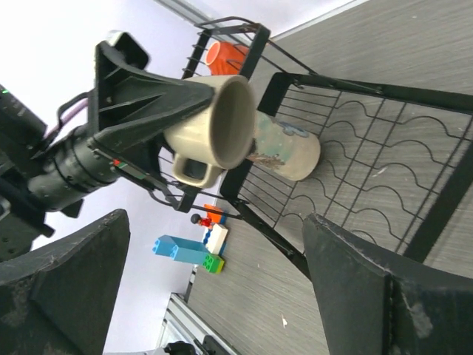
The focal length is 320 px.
Operator: If the robot picked up the cup at (208, 140), would it need to carry it left or right to reach the basket at (409, 138)?
Robot: right
Operator: State whether the orange mug at (226, 55) lies to the right or left of the basket at (409, 138) as seen in the image.
Robot: left
Operator: Is the gripper's fingertip position short of the cup at (208, 140) after moving 0.15 meters forward?
Robot: No
Operator: Camera-relative depth: does the cup at (208, 140) move closer or farther to get to the orange mug at (226, 55)?
Robot: farther
